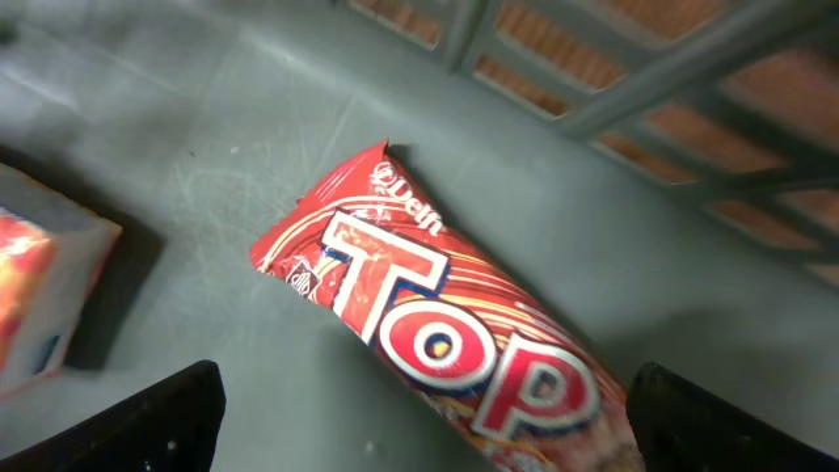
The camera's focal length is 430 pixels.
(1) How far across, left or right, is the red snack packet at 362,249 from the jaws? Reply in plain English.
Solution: Estimate: 15 mm to the left.
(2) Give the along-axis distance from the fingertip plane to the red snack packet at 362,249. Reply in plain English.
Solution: About 30 mm, forward only.
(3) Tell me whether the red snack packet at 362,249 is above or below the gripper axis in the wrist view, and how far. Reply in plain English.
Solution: Around 19 mm up, I think.
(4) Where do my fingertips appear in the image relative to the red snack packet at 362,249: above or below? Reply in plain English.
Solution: In the image, the fingertips are below the red snack packet at 362,249.
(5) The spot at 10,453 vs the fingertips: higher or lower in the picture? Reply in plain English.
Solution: The spot at 10,453 is lower in the picture.
